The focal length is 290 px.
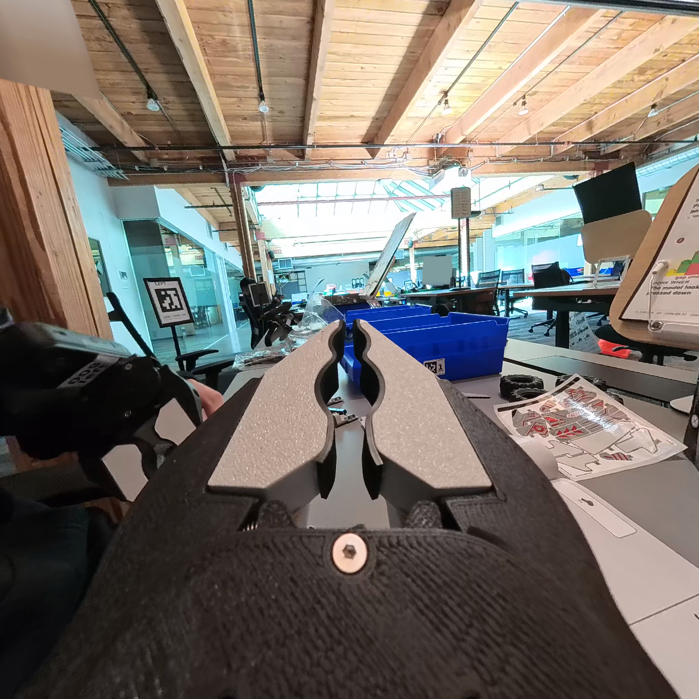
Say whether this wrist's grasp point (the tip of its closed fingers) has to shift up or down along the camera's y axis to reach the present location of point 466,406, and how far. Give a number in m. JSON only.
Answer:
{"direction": "down", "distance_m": 0.031}

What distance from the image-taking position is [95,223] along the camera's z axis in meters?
3.871

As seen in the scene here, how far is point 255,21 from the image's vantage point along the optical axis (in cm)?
268.3

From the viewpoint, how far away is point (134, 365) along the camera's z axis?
25.0 cm

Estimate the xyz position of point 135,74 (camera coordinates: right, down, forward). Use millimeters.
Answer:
(-2238, -2879, 3074)

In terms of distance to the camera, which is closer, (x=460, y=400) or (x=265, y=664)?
(x=265, y=664)

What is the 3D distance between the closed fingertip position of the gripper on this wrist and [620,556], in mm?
214

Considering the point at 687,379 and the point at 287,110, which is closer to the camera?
the point at 687,379

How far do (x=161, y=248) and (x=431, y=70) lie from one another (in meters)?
4.595

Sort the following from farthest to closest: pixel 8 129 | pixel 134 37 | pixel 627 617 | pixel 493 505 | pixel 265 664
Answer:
pixel 134 37, pixel 8 129, pixel 627 617, pixel 493 505, pixel 265 664

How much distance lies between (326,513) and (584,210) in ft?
7.134

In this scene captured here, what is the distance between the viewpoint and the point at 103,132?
12.430 feet

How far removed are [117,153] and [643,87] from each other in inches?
294.35

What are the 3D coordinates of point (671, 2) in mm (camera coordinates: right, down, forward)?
(2565, -2768, 2338)

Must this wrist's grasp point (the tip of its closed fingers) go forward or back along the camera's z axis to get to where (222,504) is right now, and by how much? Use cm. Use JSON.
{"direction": "back", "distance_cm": 9.2}

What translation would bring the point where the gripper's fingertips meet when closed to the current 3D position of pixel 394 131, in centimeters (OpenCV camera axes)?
(63.8, -310.7, 404.2)

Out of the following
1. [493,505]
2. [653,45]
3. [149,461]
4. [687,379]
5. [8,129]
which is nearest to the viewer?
[493,505]

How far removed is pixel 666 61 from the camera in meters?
3.722

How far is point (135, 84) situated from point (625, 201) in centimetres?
461.5

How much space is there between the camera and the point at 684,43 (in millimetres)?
3436

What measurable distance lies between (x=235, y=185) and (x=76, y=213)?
15.571ft

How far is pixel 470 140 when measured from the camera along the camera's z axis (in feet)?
16.052

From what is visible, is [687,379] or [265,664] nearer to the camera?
[265,664]

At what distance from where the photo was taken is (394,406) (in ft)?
0.277

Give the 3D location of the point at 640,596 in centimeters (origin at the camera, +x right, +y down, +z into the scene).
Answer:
(15.4, 13.0, 15.5)

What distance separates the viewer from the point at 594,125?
481.4cm

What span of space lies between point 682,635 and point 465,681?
19.5 cm
